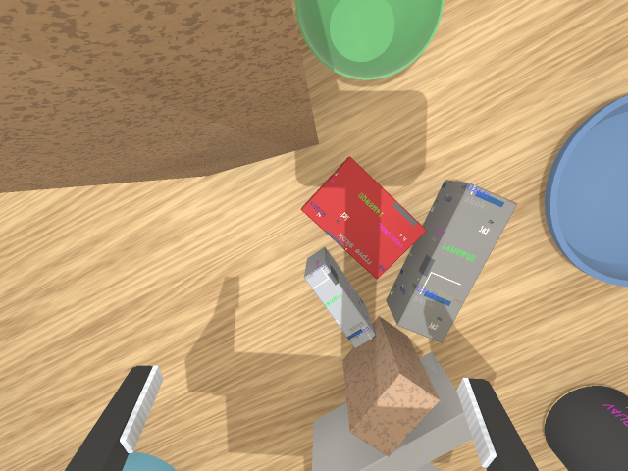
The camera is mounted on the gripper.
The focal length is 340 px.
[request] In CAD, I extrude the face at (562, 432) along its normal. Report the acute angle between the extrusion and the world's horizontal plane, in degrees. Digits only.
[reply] 0
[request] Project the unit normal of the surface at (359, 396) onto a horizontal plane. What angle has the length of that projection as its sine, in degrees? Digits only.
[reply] 90
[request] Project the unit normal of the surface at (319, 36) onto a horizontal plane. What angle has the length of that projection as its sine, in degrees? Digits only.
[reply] 59
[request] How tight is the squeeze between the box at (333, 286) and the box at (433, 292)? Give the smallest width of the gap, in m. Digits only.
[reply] 0.016
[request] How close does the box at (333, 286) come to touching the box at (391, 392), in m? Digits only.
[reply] 0.011
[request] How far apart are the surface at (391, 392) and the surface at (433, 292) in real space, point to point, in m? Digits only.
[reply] 0.067
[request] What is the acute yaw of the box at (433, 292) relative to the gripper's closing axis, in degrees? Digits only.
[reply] 70
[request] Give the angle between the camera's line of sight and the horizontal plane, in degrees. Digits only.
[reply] 78
